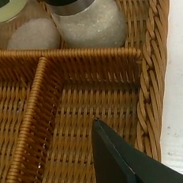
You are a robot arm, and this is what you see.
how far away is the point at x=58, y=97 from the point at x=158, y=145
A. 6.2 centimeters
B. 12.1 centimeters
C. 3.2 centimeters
B
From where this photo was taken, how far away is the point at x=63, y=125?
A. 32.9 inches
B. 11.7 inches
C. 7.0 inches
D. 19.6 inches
B
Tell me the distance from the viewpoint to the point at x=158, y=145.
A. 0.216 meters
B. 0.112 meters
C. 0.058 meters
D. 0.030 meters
A
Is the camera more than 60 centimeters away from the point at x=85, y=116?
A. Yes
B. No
B
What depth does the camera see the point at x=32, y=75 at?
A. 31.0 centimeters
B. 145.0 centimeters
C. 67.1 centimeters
A
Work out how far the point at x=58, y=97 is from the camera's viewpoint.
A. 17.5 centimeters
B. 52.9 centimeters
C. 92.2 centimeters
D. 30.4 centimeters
D
